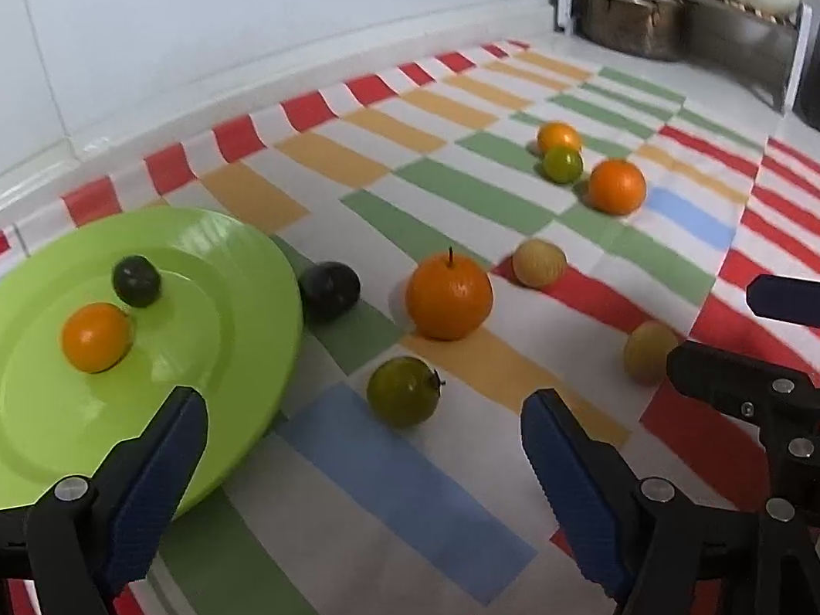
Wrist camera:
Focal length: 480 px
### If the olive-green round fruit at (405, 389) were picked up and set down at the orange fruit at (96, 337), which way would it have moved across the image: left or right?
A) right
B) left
B

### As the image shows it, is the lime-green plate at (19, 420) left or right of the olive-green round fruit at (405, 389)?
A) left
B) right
A

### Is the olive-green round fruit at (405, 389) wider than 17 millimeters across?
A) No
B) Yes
B

